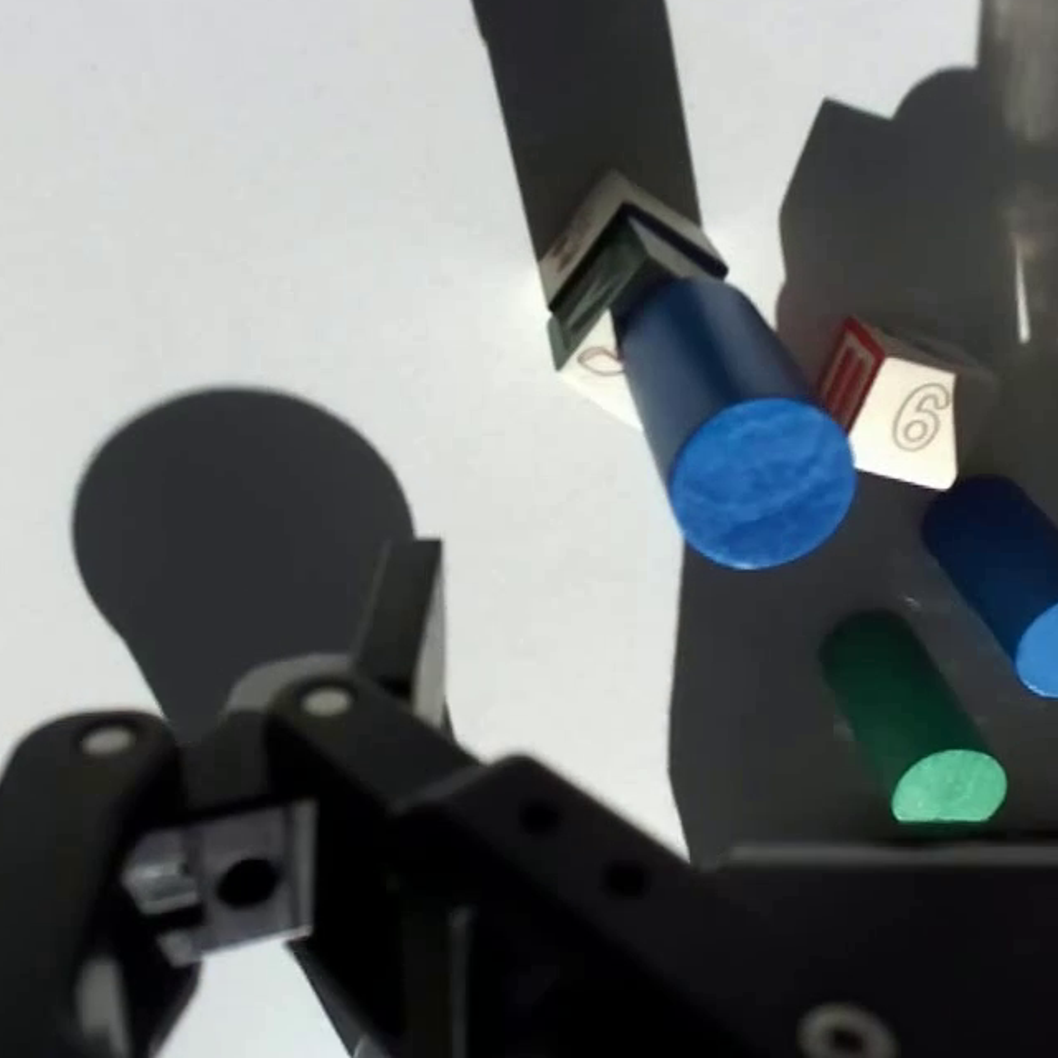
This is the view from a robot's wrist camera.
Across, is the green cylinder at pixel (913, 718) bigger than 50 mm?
no
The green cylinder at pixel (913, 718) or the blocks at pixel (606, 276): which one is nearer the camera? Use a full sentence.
Out of the green cylinder at pixel (913, 718) and the blocks at pixel (606, 276), closest to the camera is the blocks.
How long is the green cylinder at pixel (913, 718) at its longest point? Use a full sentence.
The estimated length of the green cylinder at pixel (913, 718) is 65 mm.
